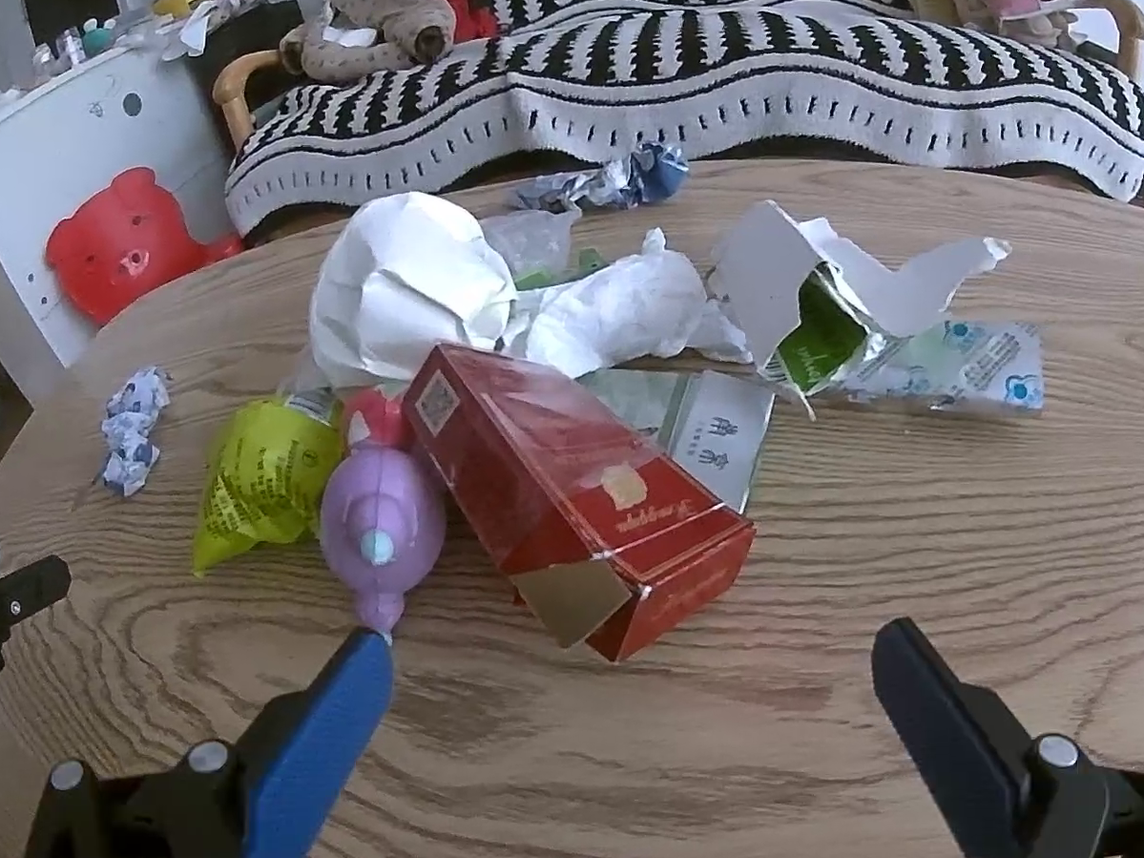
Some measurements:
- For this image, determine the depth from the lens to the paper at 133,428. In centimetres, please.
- 24.8 centimetres or so.
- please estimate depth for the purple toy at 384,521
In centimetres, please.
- Close to 14.7 centimetres.
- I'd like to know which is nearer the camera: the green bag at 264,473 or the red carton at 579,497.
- Should be the red carton.
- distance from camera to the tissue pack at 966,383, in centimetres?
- Roughly 18.0 centimetres.
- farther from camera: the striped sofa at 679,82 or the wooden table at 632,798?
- the striped sofa
